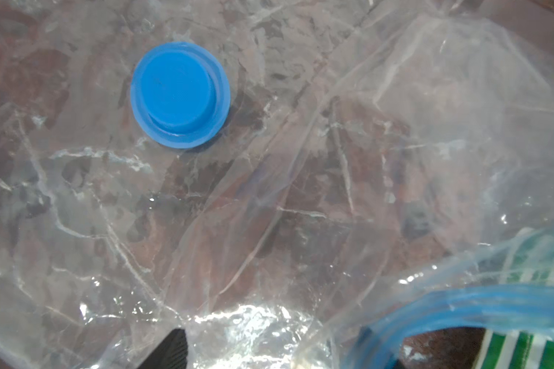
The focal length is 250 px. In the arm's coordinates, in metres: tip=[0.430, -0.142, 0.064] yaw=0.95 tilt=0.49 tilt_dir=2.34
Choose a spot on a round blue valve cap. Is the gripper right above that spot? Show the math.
Round blue valve cap: at (181, 95)
Where the gripper would land: (261, 295)
Gap right in the picture ≈ -0.041 m
Gap up in the picture ≈ 0.101 m
Picture right, in the arm's axes = (cos(yaw), sin(yaw)) = (cos(0.95), sin(0.95)) = (0.582, 0.813)
Picture up, in the arm's axes = (-sin(yaw), cos(yaw)) = (-0.813, 0.582)
Move = gap right × picture right + gap up × picture up = -0.041 × (0.582, 0.813) + 0.101 × (-0.813, 0.582) = (-0.106, 0.025) m
Goal = tip + move = (0.430, -0.142) + (-0.106, 0.025) = (0.324, -0.117) m
Length of the move = √((-0.106)² + 0.025²) = 0.109 m
Lined up (within 0.02 m)? 0.109 ≥ 0.02, so no
